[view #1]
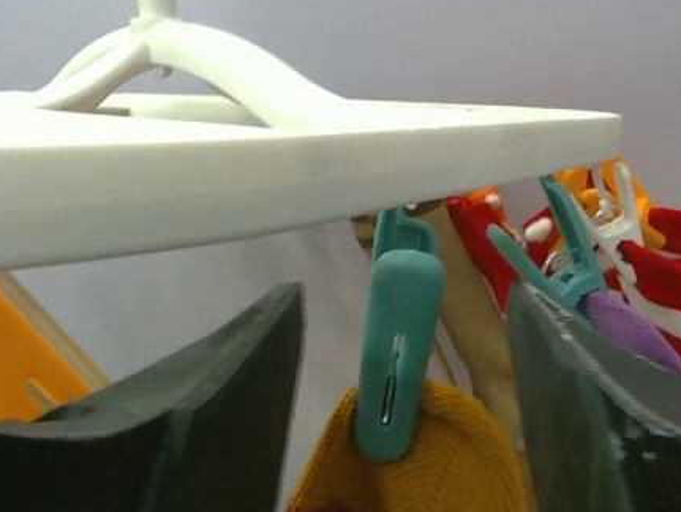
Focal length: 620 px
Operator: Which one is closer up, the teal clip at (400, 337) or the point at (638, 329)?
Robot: the teal clip at (400, 337)
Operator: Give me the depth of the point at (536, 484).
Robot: 11.7 cm
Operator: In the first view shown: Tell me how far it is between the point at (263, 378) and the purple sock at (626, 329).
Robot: 13.3 cm
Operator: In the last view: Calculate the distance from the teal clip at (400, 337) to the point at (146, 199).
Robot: 6.6 cm
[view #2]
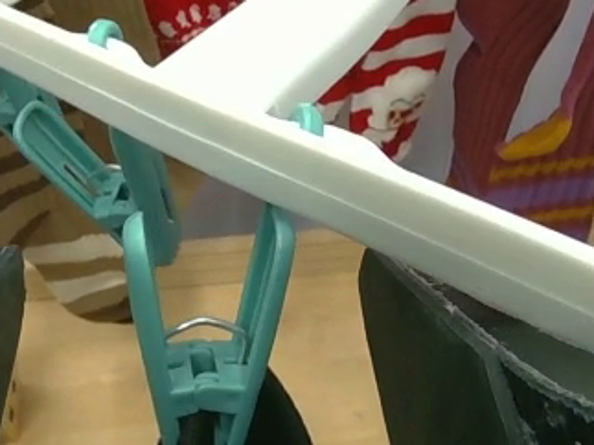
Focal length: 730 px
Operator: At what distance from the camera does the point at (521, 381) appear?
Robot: 8.2 cm
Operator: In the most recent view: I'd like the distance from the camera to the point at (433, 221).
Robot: 11.4 cm
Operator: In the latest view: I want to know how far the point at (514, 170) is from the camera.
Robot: 49.6 cm
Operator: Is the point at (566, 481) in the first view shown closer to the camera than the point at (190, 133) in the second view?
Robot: yes
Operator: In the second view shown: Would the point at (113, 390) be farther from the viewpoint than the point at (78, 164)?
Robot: yes
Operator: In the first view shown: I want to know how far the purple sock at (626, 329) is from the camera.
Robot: 19.3 cm
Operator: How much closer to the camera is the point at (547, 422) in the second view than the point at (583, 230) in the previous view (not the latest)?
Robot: 13.3 cm
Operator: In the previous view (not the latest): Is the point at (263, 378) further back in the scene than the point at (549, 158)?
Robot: no
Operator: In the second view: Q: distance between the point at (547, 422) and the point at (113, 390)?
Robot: 53.7 cm
